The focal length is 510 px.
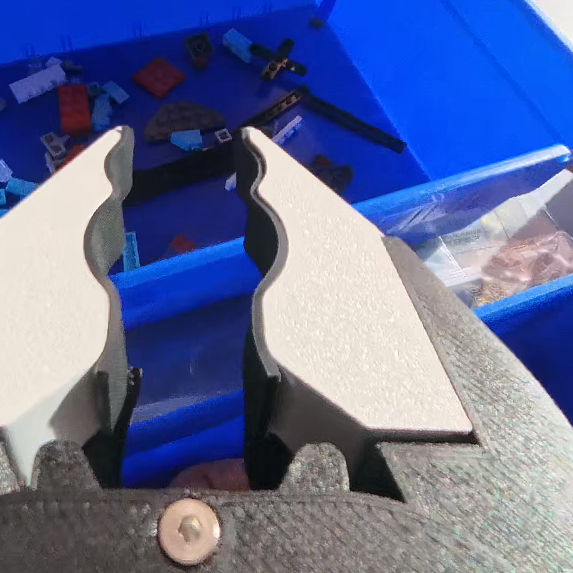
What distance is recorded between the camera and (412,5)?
0.875ft

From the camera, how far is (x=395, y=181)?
0.976 ft

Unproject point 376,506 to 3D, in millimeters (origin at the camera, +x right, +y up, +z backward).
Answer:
(8, -21, -62)

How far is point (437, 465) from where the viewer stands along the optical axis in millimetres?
71

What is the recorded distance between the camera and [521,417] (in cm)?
7.8

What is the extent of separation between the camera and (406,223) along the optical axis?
0.210 metres

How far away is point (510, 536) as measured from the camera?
0.067 metres

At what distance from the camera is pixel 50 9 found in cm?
24.7

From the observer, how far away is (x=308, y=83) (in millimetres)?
309

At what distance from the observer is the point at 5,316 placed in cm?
7.3
